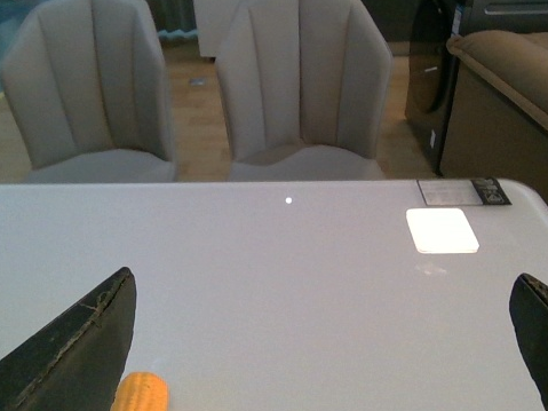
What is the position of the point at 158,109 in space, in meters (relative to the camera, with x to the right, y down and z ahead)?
(-0.311, -0.260, 1.223)

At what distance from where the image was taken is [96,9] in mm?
1148

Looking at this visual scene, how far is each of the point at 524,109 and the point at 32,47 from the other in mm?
1329

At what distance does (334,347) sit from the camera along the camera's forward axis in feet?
1.674

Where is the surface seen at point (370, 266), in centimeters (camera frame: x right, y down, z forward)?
(13.0, 8.1, 61.7)

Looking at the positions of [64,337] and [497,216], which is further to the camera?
[497,216]

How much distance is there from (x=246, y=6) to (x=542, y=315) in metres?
1.135

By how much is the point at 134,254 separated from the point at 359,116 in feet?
2.431

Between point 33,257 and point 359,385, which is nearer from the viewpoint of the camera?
point 359,385

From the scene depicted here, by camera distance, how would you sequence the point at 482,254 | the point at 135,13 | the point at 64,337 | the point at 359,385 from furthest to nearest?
the point at 135,13
the point at 482,254
the point at 359,385
the point at 64,337

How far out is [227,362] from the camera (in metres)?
0.494

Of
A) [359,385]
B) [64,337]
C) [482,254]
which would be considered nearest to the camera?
[64,337]

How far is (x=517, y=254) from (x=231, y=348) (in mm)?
415

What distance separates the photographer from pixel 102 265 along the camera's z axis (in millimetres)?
638

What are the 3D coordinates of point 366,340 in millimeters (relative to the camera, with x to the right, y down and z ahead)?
(105, 152, 518)

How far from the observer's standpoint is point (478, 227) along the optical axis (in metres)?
0.678

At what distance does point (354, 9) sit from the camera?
1.078 metres

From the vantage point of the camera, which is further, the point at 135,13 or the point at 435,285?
the point at 135,13

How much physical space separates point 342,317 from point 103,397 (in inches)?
18.97

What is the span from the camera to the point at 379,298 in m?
0.571

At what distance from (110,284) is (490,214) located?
0.712m

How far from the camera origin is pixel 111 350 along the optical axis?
8.9 cm

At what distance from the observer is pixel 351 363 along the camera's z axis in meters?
0.493
